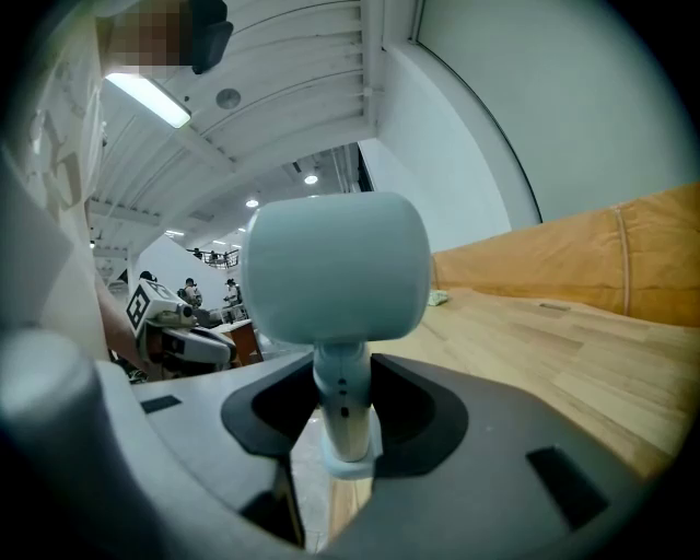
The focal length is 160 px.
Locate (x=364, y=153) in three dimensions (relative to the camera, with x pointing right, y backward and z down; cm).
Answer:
(31.1, -276.6, -234.6)

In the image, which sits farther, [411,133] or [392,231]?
[411,133]

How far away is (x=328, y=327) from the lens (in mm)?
66

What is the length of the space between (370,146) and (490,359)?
117.41 inches

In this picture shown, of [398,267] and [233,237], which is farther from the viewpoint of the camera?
[233,237]

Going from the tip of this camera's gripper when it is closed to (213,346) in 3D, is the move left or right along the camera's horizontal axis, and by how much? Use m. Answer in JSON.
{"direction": "left", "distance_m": 0.163}

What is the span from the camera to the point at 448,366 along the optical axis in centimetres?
32.2

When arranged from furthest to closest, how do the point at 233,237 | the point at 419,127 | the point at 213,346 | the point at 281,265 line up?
1. the point at 233,237
2. the point at 419,127
3. the point at 213,346
4. the point at 281,265

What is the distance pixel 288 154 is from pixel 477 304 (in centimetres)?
241.2

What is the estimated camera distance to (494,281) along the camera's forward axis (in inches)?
25.55

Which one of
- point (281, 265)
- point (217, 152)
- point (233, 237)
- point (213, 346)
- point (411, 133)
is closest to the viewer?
point (281, 265)

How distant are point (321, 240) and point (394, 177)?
6.979 ft

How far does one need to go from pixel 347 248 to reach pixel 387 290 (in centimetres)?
2.2

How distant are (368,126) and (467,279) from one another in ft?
7.025

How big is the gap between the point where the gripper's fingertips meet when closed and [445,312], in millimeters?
720

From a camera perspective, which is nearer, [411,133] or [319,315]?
[319,315]

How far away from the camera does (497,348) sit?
1.007ft

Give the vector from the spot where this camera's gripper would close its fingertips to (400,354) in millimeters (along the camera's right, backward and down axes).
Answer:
(160, -341, 181)

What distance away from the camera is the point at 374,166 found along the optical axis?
242.9 cm

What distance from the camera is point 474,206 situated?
2.364ft

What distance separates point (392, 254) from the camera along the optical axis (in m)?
0.060

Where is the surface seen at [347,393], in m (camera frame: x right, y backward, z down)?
(-0.001, -0.077, 0.062)

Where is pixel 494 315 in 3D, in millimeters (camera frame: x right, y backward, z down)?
(517, -466, 142)

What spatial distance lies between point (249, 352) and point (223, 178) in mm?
2301

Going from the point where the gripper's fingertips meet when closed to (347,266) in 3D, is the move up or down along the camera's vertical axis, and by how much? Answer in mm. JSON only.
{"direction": "up", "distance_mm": 56}

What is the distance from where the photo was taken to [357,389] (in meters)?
0.077

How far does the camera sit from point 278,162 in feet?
6.043
